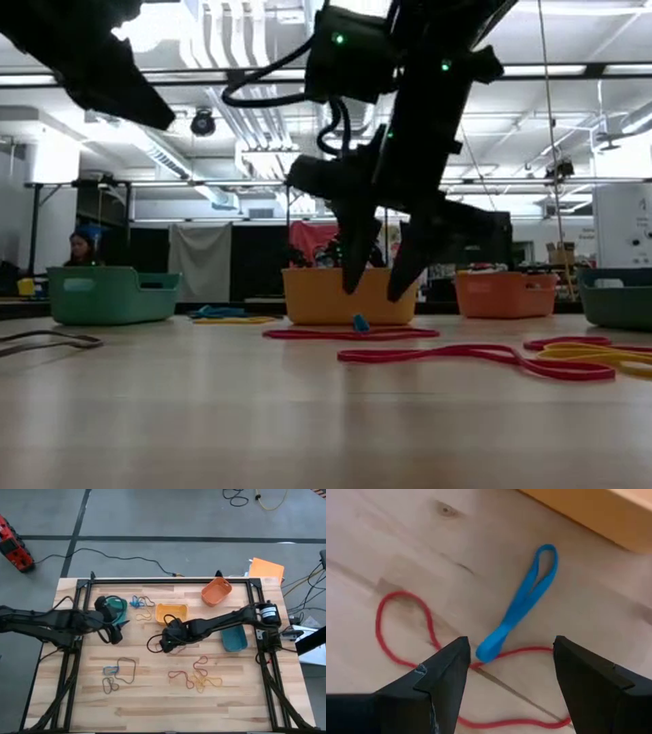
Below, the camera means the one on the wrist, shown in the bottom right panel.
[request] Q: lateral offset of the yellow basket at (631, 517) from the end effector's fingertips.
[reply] 4.6 centimetres to the right
